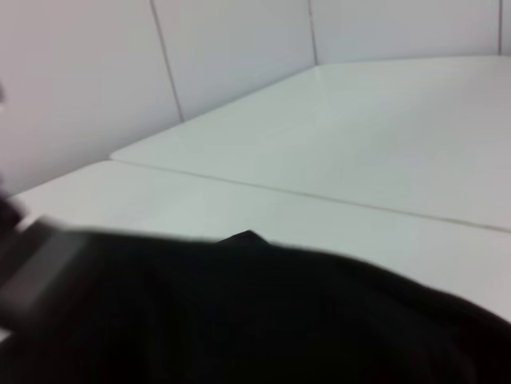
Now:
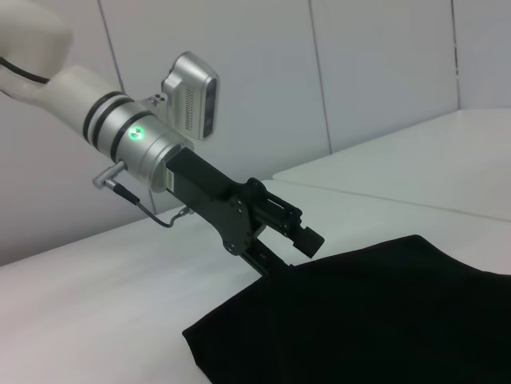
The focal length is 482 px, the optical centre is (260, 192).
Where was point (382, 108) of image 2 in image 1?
[235, 67]
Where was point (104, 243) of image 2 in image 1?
out of view
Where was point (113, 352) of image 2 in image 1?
out of view
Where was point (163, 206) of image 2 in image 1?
out of view
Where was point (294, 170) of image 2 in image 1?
[137, 145]
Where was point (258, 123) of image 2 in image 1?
[85, 91]
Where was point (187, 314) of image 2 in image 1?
out of view
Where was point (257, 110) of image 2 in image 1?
[81, 74]
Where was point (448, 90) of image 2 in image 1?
[303, 44]
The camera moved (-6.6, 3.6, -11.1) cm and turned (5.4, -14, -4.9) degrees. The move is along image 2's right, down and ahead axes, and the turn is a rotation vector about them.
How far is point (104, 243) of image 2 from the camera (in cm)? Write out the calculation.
Match in image 1: out of view, so can't triangulate
Depth ≈ 72.1 cm
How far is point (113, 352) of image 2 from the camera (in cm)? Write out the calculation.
Match in image 1: out of view, so can't triangulate
Depth ≈ 41.2 cm
